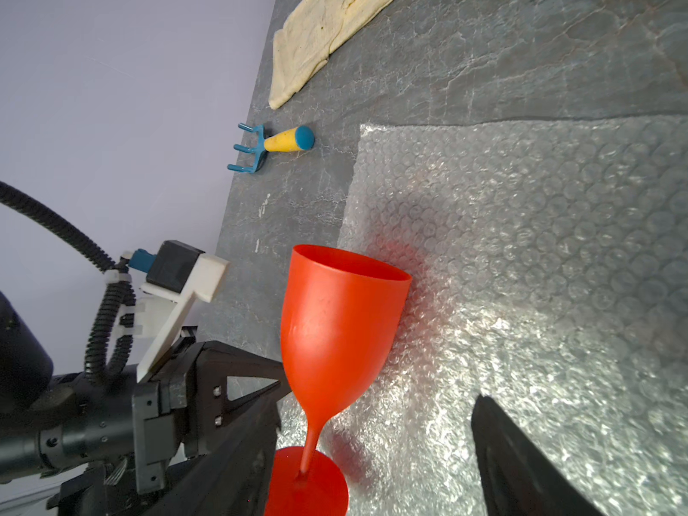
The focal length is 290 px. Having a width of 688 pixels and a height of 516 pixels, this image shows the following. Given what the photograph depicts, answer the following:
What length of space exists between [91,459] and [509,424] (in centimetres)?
24.5

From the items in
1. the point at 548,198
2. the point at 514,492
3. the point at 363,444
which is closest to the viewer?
the point at 514,492

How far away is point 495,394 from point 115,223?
0.596 meters

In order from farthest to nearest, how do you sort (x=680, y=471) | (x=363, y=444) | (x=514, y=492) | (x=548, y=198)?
(x=363, y=444) → (x=548, y=198) → (x=680, y=471) → (x=514, y=492)

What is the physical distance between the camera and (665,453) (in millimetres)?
107

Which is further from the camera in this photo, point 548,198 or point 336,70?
point 336,70

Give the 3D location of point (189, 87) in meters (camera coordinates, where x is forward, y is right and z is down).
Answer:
(0.516, -0.261, -0.273)

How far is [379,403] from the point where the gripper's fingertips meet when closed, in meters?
0.139

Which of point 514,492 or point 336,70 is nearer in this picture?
point 514,492

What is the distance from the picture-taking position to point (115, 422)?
0.198 m

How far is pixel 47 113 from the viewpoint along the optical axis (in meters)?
0.450

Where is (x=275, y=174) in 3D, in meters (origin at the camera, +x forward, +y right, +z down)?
(0.405, -0.091, -0.108)

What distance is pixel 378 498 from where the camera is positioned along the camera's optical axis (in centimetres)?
21.2

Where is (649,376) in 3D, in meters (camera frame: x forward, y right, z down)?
(0.113, 0.132, 0.048)

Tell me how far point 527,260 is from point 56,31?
64.9 cm

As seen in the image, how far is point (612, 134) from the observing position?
0.131 meters

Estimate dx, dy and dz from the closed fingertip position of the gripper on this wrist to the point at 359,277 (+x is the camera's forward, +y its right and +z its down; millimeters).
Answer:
(52, -2, -39)

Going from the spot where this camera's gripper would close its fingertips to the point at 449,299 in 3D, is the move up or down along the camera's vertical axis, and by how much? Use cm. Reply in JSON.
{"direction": "up", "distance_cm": 2.3}

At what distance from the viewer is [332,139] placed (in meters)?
0.313

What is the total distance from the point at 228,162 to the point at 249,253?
0.224m

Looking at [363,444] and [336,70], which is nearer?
[363,444]

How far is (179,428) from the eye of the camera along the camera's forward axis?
199 mm

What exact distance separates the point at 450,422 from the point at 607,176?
0.155 meters

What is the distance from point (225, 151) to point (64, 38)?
23.4cm

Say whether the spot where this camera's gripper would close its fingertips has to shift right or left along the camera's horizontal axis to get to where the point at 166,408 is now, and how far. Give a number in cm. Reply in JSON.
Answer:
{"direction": "left", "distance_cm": 11.7}

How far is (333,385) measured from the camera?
15.8 cm

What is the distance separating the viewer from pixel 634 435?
11.5 cm
